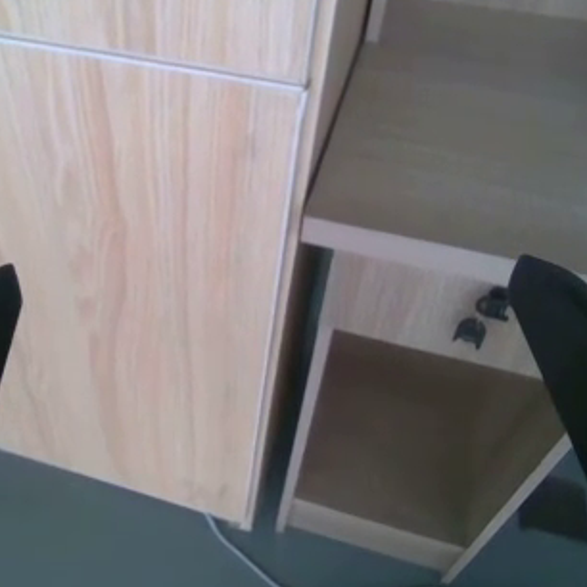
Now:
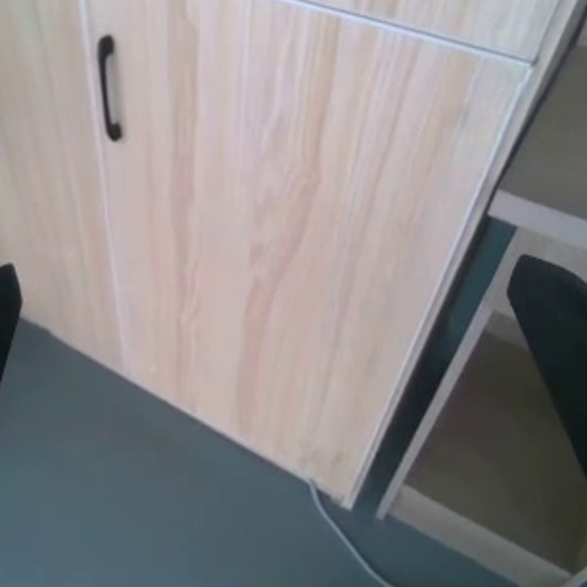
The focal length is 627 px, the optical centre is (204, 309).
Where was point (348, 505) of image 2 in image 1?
[246, 527]
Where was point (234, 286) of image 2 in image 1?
[73, 344]
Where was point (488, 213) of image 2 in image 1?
[302, 240]
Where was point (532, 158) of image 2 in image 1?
[335, 173]
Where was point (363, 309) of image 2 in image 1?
[207, 348]
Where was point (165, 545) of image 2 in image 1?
out of view
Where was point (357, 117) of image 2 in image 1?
[146, 160]
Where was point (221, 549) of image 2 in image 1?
out of view
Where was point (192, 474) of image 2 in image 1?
[83, 533]
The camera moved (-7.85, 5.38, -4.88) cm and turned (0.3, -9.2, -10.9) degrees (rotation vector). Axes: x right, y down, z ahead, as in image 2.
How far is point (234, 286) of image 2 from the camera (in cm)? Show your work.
Same point in image 1: (73, 344)
Lens distortion: small
Without the rotation = (73, 344) rotated by (-0.3, 9.2, 10.9) degrees = (170, 331)
Shift in x = 170 - 234 = -64 px
Pixels from centre = 170 - 204 = -34 px
Depth = (focal length × move right - pixels from centre × move ahead) / shift = (627 × (-7.85) - (-34) × (-4.88)) / (-64) = (-4921.95 - 165.92) / (-64) = -5087.87 / (-64) = 79.5 cm
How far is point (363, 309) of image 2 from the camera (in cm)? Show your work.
Same point in image 1: (207, 348)
Lens distortion: small
Without the rotation = (207, 348) rotated by (-0.3, 9.2, 10.9) degrees = (300, 361)
Shift in x = 300 - 363 = -63 px
Pixels from centre = 300 - 204 = 96 px
Depth = (focal length × move right - pixels from centre × move ahead) / shift = (627 × (-7.85) - 96 × (-4.88)) / (-63) = (-4921.95 - (-468.48)) / (-63) = -4453.47 / (-63) = 70.7 cm
